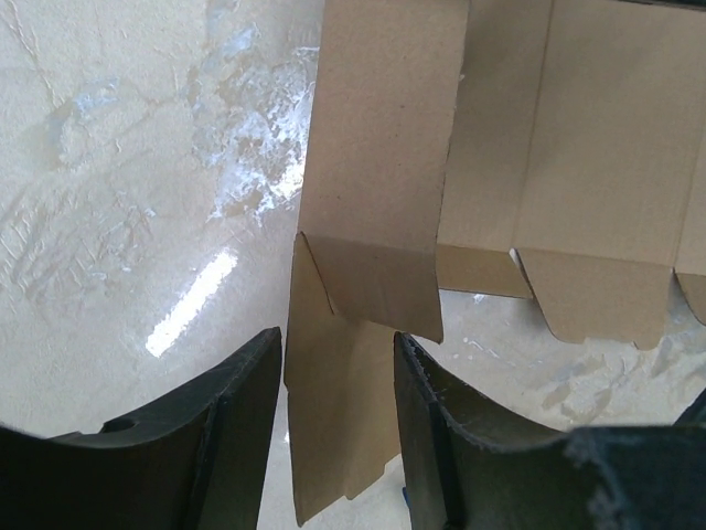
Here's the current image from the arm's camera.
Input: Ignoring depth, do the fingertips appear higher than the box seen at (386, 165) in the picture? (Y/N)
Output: N.
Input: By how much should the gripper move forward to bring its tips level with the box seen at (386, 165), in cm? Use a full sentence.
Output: Projected onto the approach axis, the distance from the fingertips to the box seen at (386, 165) comes to 2.1 cm.
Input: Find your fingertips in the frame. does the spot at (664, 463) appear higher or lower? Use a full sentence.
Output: In the frame, the spot at (664, 463) appears lower than the fingertips.
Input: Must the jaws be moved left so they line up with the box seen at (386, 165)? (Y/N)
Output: N
